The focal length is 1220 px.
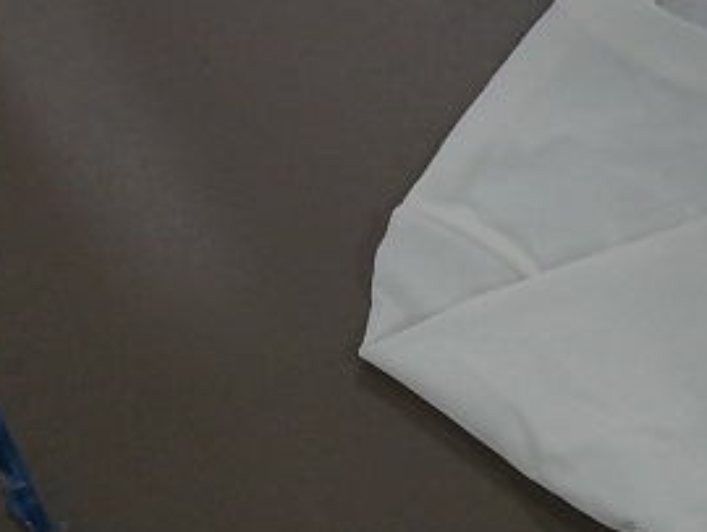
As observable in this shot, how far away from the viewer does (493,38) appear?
0.452 meters

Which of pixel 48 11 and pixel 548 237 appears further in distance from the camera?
pixel 48 11

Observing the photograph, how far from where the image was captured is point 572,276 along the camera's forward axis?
15.97 inches

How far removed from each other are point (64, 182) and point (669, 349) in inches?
8.45

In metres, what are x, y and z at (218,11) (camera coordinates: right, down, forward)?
(-0.049, -0.094, 0.463)

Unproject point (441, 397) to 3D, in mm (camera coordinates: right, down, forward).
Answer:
(28, 42, 389)

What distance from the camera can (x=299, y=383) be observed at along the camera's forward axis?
39.7 centimetres

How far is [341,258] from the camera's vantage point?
1.365 ft

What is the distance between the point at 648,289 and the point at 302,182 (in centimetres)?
12.5

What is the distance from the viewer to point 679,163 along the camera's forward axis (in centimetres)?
42.2

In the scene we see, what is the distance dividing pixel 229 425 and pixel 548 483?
0.103 metres

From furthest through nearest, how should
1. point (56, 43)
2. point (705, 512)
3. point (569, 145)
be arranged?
point (56, 43)
point (569, 145)
point (705, 512)

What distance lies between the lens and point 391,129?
437 mm

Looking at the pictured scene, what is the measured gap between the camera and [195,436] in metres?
0.391

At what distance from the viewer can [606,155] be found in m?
0.426

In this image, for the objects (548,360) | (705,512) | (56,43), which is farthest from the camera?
(56,43)

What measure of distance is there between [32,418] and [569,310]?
176 millimetres

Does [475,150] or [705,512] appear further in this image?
[475,150]

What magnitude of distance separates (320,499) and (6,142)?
0.172 m

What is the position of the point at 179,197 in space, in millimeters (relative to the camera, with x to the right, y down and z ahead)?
(-60, -23, 429)

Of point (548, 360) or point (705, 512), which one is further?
point (548, 360)

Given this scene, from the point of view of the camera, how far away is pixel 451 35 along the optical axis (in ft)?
1.486

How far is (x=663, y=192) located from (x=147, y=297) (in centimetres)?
18.0
